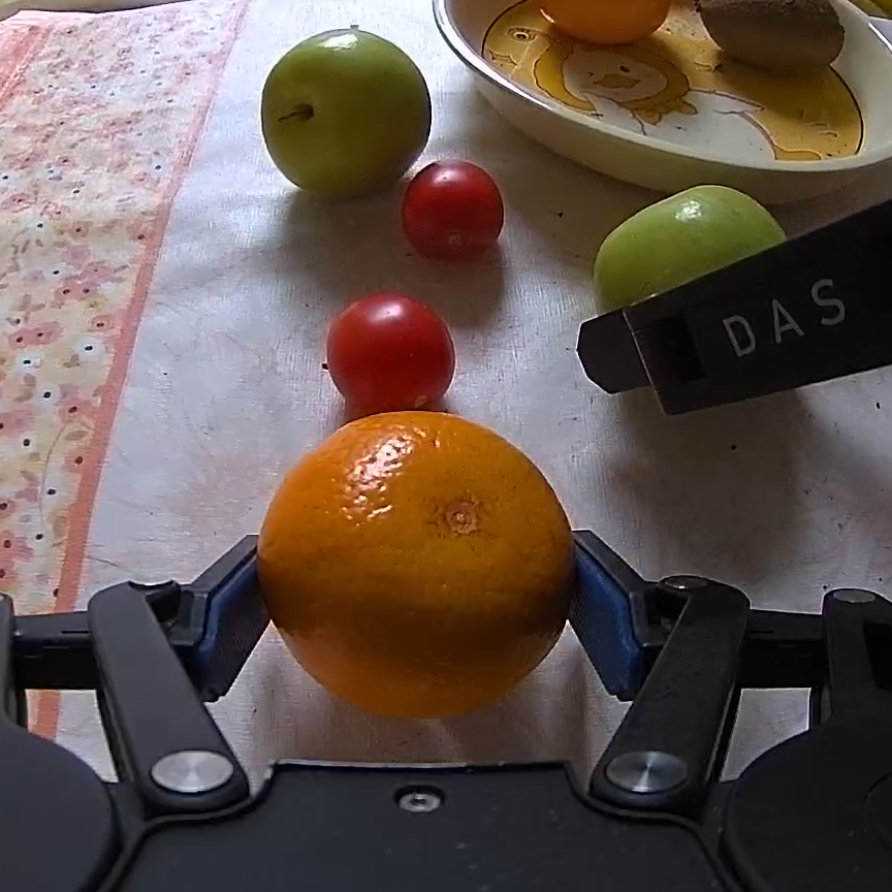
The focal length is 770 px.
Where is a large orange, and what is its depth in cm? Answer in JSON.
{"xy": [417, 565], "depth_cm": 11.3}
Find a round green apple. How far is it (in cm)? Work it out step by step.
Pixel: (342, 104)
Edges: (264, 133), (428, 92)
Size in the image = √((428 - 264)² + (133 - 92)²) = 169 px
True size ≈ 5.2 cm
Distance = focal length · true size / size in the image = 770 · 5.2 / 169 = 23.7 cm
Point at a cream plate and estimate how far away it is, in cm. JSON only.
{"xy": [664, 114], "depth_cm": 26.8}
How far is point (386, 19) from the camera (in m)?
0.33
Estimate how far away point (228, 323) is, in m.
0.22
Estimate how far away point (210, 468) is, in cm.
19.1
